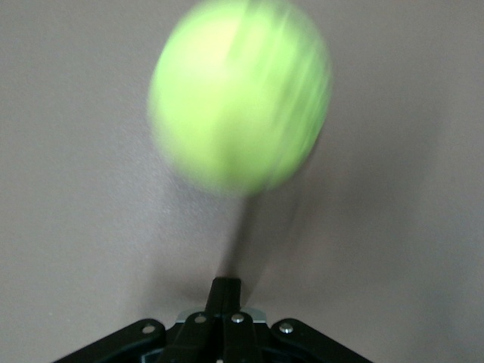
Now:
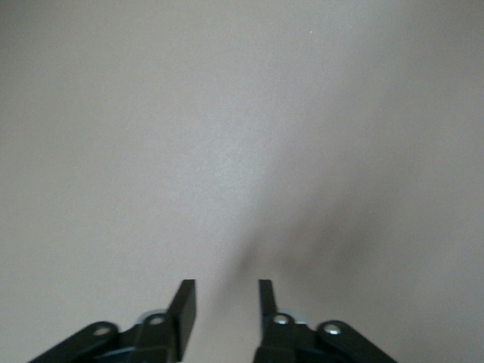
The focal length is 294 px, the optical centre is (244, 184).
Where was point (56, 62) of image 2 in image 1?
out of view
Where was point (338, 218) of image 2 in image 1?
[245, 255]
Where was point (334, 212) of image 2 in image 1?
[236, 246]
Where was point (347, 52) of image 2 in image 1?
out of view
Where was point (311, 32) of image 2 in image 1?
out of view
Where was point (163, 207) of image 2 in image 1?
out of view
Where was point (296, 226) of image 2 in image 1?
[176, 285]
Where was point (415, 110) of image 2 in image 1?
[336, 25]
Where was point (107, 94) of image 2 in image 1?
out of view
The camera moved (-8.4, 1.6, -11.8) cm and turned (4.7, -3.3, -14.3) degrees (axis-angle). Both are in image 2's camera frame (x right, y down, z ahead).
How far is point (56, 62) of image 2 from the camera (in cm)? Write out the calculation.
Same point in image 1: out of view, so can't triangulate
Estimated depth ≈ 27.9 cm
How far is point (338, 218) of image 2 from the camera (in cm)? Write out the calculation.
Same point in image 1: (245, 255)
Lens distortion: small
Corrected for the turn = (245, 255) rotated by (-4.7, 3.3, 14.3) degrees = (241, 281)
Disparity in x = 241 − 338 = -97 px
Pixels from centre = 241 − 244 = -3 px
Depth = (focal length × move right − pixels from centre × move ahead) ÷ disparity = (294 × (-8.4) − (-3) × (-11.8)) ÷ (-97) = (-2469.6 − 35.4) ÷ (-97) = -2505 ÷ (-97) = 25.8 cm
